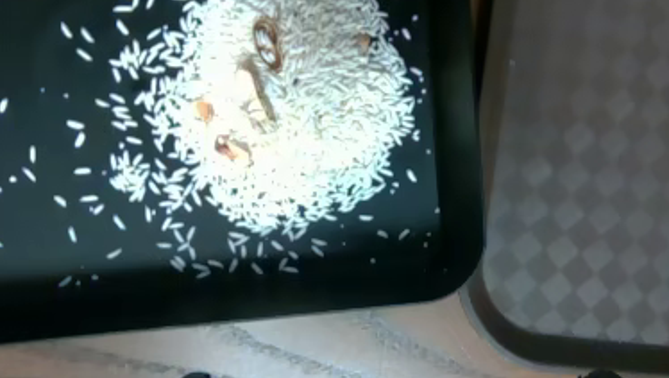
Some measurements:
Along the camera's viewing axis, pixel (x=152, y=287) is 10.3 inches out.
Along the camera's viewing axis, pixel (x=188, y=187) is 10.3 inches out.
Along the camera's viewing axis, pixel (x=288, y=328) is 10.5 inches out.
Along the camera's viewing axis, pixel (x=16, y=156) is 10.2 inches out.
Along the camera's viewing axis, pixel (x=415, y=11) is 10.2 inches out.
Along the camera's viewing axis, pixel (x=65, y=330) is 9.3 inches out.
